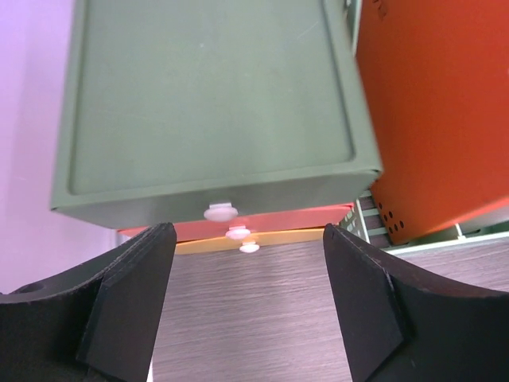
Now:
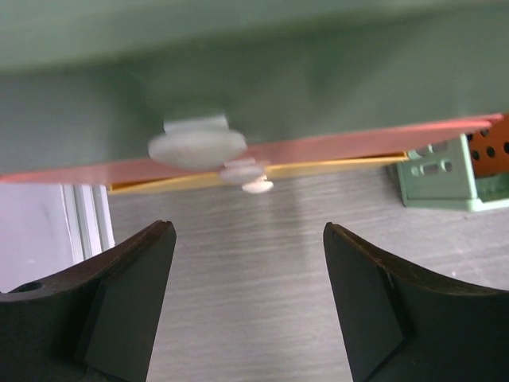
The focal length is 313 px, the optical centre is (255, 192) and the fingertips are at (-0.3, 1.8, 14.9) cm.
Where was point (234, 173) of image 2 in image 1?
[234, 232]
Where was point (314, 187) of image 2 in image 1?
[288, 252]
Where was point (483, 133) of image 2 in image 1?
[391, 216]
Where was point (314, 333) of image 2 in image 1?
[290, 360]
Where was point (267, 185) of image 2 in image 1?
[256, 247]
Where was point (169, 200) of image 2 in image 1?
[190, 260]
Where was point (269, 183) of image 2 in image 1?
[257, 246]
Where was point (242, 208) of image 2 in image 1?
[239, 266]
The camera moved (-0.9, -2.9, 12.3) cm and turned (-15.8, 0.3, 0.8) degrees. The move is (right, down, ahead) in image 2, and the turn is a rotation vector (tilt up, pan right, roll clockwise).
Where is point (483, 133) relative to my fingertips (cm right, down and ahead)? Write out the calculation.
Same point in image 1: (391, 216)
Lens distortion: small
Without the rotation = (391, 216) rotated by (15.8, -0.3, -0.8) degrees = (391, 127)
Shift in x = 391 - 483 = -92 px
Pixels from centre = 391 - 255 = 136 px
Depth = (focal length · move right - pixels from centre · move ahead) / shift = (313 · (-0.9) - 136 · 12.3) / (-92) = (-281.7 - 1672.8) / (-92) = -1954.5 / (-92) = 21.2 cm
Right of the camera ≈ 15.7 cm
Down from the camera ≈ -4.1 cm
Offset = (right, down, depth) - fingertips = (15.7, -4.1, 21.2) - (-0.3, 1.8, 14.9) = (16.0, -5.9, 6.3) cm
Between the fingers? no
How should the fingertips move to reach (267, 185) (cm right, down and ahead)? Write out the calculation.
Same point in image 1: (256, 247)
Lens distortion: small
Without the rotation = (256, 247) rotated by (15.8, -0.3, -0.8) degrees = (255, 160)
Shift in y = 160 - 185 = -25 px
Pixels from centre = 160 - 192 = -32 px
Depth = (focal length · move down - pixels from centre · move ahead) / shift = (313 · (-2.9) - (-32) · 12.3) / (-25) = (-907.7 - (-393.6)) / (-25) = -514.1 / (-25) = 20.6 cm
Right of the camera = (x - centre x) · depth / focal length = (267 - 255) · 20.6 / 313 = 0.8 cm
Down from the camera = (y - centre y) · depth / focal length = (185 - 192) · 20.6 / 313 = -0.5 cm
Offset = (right, down, depth) - fingertips = (0.8, -0.5, 20.6) - (-0.3, 1.8, 14.9) = (1.1, -2.3, 5.7) cm
Between the fingers? no
